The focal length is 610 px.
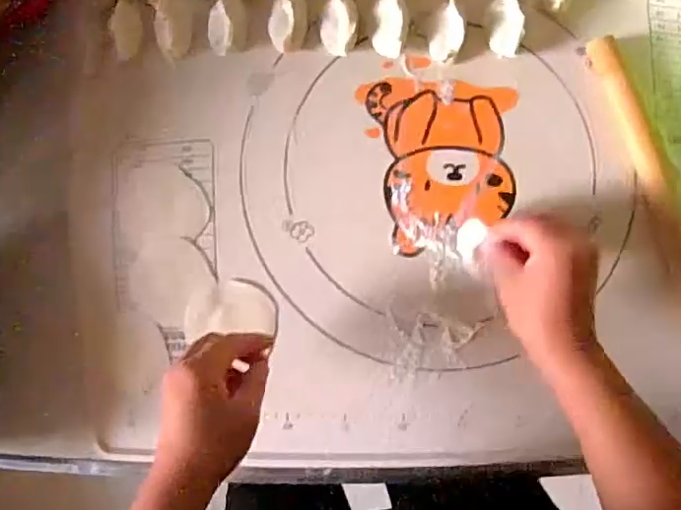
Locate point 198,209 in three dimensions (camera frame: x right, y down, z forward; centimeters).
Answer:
(-12.5, -4.2, 52.4)

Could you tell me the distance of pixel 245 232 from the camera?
0.52m

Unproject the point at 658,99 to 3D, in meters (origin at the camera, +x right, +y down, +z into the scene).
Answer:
(0.278, -0.147, 0.473)

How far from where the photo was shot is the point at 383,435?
0.52m

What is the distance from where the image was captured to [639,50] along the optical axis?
47.6cm

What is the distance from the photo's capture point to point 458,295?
19.94 inches

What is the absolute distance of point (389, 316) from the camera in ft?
1.68

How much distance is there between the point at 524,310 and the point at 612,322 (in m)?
0.14

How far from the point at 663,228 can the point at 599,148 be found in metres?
0.09

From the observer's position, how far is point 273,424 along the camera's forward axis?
52.9 cm

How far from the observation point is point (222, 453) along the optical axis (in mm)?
379

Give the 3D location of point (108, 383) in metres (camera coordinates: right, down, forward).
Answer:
(-0.225, 0.118, 0.542)

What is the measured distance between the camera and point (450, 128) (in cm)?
50.0

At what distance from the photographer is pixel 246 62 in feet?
1.66
